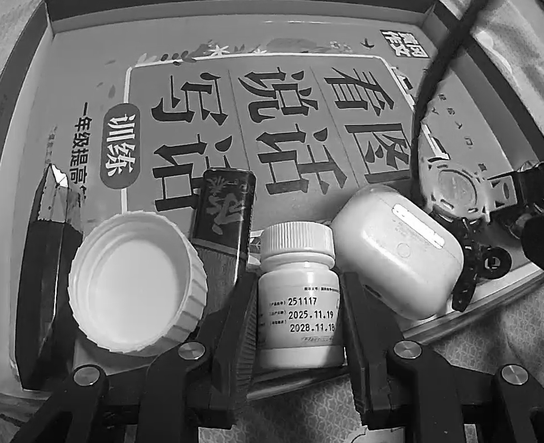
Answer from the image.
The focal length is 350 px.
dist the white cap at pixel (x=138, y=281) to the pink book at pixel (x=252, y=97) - 115 millimeters
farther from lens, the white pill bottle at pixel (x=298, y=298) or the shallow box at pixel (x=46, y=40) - The shallow box
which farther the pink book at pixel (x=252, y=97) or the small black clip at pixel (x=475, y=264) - The pink book
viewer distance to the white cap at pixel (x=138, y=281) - 113 millimeters
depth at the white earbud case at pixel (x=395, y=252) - 131 millimeters
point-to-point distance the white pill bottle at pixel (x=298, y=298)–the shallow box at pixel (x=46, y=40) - 219 millimeters
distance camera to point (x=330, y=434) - 128 millimeters
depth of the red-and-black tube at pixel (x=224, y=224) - 137 millimeters
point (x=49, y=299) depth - 104 millimeters
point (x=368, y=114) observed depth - 189 millimeters
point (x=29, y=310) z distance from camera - 101 millimeters
